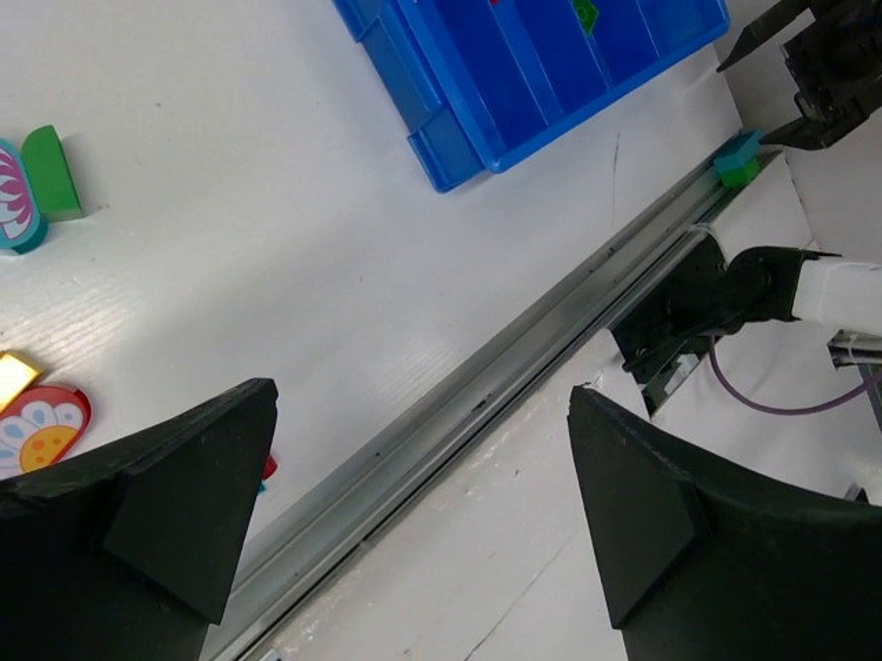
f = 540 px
Input: If this photo were mirrored horizontally, on which side of the yellow face brick at 17,372 would the gripper appear, left or right?
Output: Left
Input: Suppose two grippers wait at opposite side edges of the image. Which one, left or right, has the shorter reach to the yellow face brick at 17,372?
Output: Left
Input: Working up from the photo's lower edge, would the yellow face brick at 17,372 be met sooner than the green brick at 44,159?
Output: Yes
